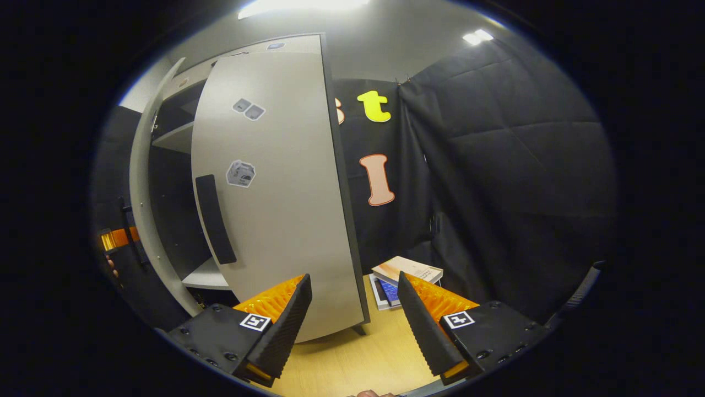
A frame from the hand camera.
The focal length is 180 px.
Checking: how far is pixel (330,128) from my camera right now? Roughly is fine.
The camera is 29 cm from pixel (330,128).
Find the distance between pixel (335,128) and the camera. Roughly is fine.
I'd say 29 cm.
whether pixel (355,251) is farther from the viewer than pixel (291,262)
yes
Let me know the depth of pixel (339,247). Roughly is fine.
About 31 cm from the camera.
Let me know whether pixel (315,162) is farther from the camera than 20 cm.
yes
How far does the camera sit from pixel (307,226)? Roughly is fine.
Approximately 28 cm.
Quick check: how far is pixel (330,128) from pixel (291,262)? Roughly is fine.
27 cm or so.
